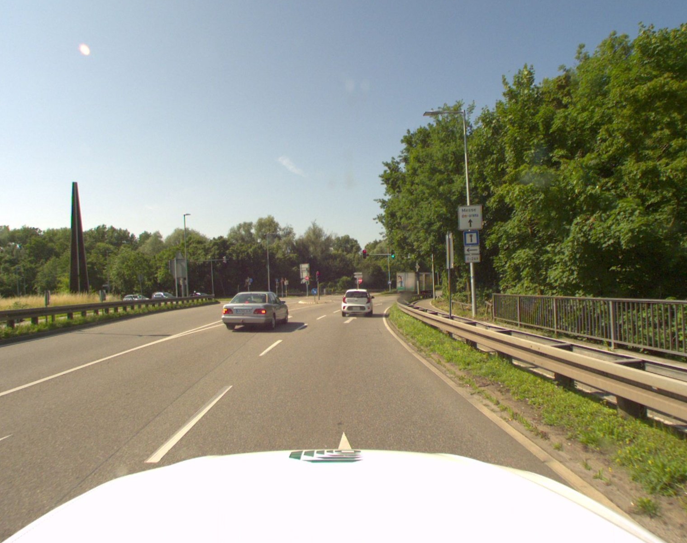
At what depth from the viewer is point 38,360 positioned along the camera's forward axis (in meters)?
9.37

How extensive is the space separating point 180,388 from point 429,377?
4.13 metres

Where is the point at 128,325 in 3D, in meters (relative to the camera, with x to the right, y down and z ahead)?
(-9.55, 2.35, 18.81)

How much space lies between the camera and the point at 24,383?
7.06 meters

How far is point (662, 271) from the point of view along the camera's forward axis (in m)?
11.8

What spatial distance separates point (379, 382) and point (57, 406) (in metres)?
4.75

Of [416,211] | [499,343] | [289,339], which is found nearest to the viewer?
[499,343]

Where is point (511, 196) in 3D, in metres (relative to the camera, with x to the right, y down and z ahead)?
(4.66, -2.07, 12.63)

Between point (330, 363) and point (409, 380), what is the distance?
2.26 metres

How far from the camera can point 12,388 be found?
6.64m

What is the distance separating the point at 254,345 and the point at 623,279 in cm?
1013

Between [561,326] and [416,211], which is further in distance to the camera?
[416,211]

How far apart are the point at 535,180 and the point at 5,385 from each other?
14367 millimetres

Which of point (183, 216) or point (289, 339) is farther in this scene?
point (183, 216)

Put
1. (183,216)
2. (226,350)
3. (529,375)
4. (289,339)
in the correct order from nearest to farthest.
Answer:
(529,375)
(226,350)
(289,339)
(183,216)

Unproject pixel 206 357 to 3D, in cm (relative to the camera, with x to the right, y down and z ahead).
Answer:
(-313, 194, 977)

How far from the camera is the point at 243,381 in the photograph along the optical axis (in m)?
7.27

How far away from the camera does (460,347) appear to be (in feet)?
32.6

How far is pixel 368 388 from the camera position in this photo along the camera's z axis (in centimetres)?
676

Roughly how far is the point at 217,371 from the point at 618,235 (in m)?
9.24

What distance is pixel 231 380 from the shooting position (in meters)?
7.28

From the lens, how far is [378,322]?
822 inches

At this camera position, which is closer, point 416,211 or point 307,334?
point 307,334
